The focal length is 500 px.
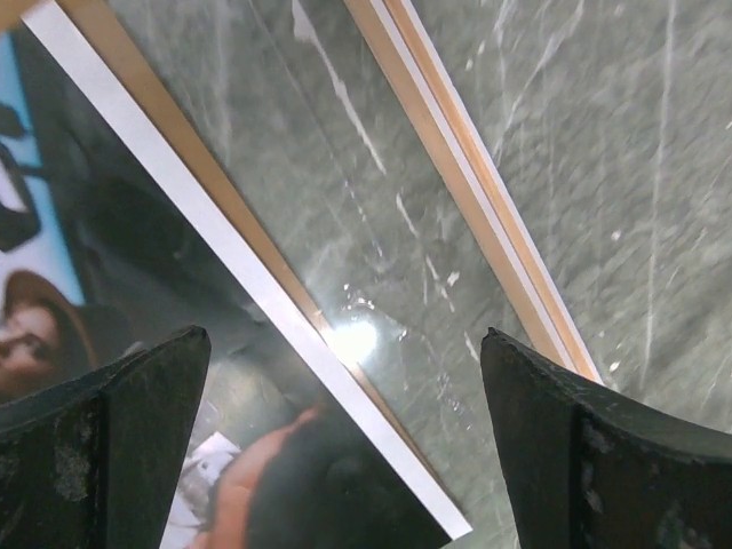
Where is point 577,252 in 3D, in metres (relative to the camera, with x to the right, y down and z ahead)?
(0.134, -0.014, 0.315)

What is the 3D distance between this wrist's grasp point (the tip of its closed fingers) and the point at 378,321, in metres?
0.153

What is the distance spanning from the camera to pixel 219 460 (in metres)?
0.299

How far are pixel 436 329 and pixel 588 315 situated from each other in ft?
0.350

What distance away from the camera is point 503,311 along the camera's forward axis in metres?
0.316

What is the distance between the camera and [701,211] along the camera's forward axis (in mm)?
325

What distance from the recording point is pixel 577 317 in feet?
1.076

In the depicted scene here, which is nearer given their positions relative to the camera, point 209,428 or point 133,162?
point 133,162

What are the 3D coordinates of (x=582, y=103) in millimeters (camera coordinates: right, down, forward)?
(127, -100, 289)

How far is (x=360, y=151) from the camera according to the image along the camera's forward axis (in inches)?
10.69

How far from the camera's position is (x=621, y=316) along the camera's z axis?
0.335 m

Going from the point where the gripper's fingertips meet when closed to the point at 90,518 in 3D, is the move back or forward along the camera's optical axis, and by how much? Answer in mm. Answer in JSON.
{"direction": "back", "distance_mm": 64}

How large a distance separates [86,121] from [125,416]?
0.638ft

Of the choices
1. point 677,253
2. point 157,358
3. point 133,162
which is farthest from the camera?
point 677,253

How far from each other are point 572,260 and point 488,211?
68 mm

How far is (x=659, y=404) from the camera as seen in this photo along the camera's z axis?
36.2 cm

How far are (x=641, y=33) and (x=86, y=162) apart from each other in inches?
12.28

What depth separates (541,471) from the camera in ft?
0.326

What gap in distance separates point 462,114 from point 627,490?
24.2cm

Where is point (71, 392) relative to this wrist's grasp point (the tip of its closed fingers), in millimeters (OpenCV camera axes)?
(-48, 4, -58)

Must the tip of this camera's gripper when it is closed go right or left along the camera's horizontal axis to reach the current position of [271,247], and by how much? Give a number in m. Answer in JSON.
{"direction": "left", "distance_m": 0.045}

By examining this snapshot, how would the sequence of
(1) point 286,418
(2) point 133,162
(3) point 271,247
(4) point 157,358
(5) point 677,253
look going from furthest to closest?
(5) point 677,253 > (1) point 286,418 > (3) point 271,247 > (2) point 133,162 > (4) point 157,358

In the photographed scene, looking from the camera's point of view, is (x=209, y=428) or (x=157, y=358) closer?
(x=157, y=358)

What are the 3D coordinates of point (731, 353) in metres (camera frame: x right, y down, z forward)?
(0.271, 0.059, 0.363)

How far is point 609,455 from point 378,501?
0.952 feet

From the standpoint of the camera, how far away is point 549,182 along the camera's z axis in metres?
0.298

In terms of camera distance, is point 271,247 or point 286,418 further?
point 286,418
